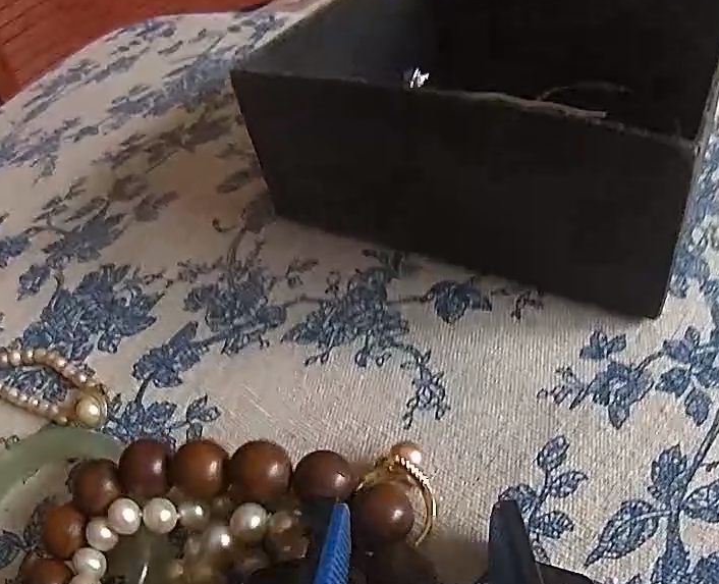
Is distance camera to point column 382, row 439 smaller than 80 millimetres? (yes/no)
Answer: No.
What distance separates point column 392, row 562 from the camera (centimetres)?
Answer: Depth: 11.3 centimetres.
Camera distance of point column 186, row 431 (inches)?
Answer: That's 6.2 inches.
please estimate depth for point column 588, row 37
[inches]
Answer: Depth: 8.6 inches.
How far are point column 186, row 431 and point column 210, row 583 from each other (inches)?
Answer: It's about 1.9 inches.
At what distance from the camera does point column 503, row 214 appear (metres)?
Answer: 0.156 metres from the camera.
